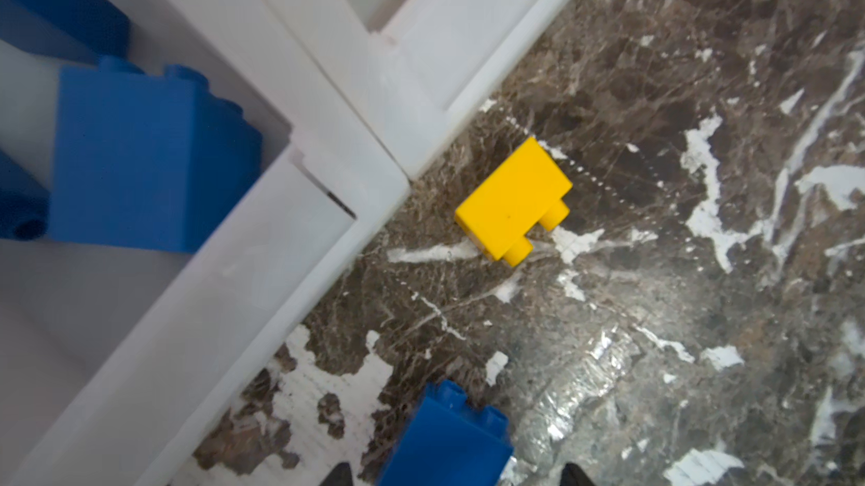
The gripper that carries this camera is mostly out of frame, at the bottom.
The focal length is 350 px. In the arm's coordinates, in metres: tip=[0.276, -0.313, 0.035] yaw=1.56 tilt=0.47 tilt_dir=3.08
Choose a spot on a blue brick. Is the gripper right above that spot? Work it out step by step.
Blue brick: pixel (440, 469)
Spot straight below the gripper: (451, 462)
Offset right in the picture ≈ -0.004 m
Offset up in the picture ≈ -0.002 m
Picture right, in the arm's axes = (cos(yaw), sin(yaw)) = (cos(1.56), sin(1.56)) = (0.011, 1.000)
Picture up, in the arm's axes = (-sin(yaw), cos(yaw)) = (-1.000, 0.011)
Move = offset right × picture right + offset up × picture up = -0.004 × (0.011, 1.000) + (-0.002) × (-1.000, 0.011) = (0.002, -0.004) m
Goal = tip + move = (0.276, -0.313) + (0.002, -0.004) = (0.278, -0.317) m
Distance to move = √(0.002² + (-0.004)²) = 0.004 m
Lined up (within 0.02 m)? 0.004 < 0.02, so yes
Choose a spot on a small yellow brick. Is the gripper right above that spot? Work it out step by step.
Small yellow brick: pixel (513, 202)
Spot straight below the gripper: (451, 462)
Offset right in the picture ≈ 0.018 m
Offset up in the picture ≈ 0.073 m
Picture right, in the arm's axes = (cos(yaw), sin(yaw)) = (cos(1.56), sin(1.56)) = (0.011, 1.000)
Picture up, in the arm's axes = (-sin(yaw), cos(yaw)) = (-1.000, 0.011)
Move = offset right × picture right + offset up × picture up = 0.018 × (0.011, 1.000) + 0.073 × (-1.000, 0.011) = (-0.073, 0.019) m
Goal = tip + move = (0.276, -0.313) + (-0.073, 0.019) = (0.203, -0.294) m
Distance to move = √((-0.073)² + 0.019²) = 0.075 m
Lined up (within 0.02 m)? 0.075 ≥ 0.02, so no
